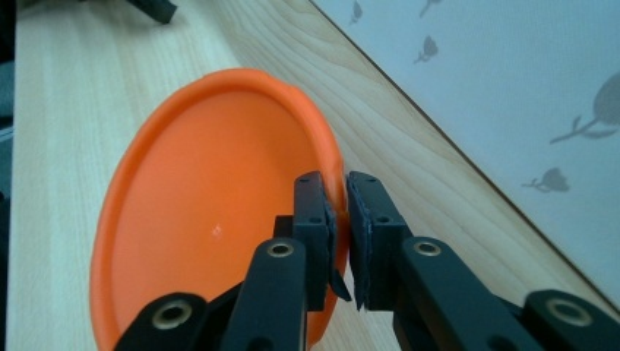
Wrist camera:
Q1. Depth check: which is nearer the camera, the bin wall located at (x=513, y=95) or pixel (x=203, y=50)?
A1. bin wall located at (x=513, y=95)

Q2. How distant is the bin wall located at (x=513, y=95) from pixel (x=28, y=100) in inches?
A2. 13.2

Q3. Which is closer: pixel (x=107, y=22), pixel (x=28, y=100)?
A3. pixel (x=28, y=100)

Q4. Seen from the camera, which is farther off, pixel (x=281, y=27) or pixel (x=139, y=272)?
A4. pixel (x=281, y=27)

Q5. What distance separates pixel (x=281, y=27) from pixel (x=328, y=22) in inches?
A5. 1.6

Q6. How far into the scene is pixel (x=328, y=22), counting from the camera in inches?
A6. 11.0

